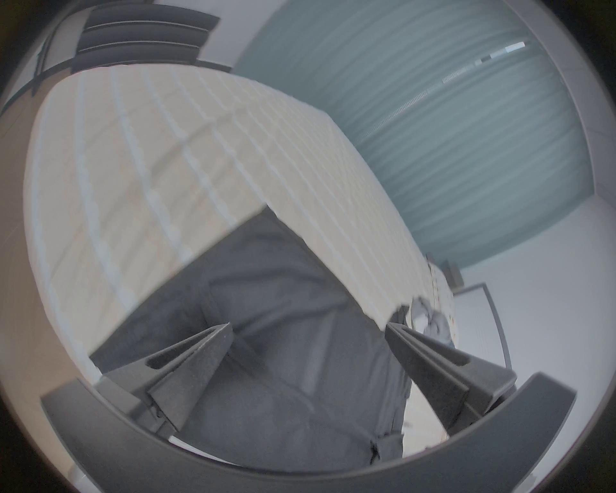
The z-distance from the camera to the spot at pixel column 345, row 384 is 21.8 centimetres.
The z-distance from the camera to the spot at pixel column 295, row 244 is 26.9 centimetres.
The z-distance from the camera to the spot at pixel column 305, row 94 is 123.3 centimetres.
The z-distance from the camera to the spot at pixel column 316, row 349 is 21.5 centimetres.
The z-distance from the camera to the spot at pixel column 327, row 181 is 47.8 centimetres.
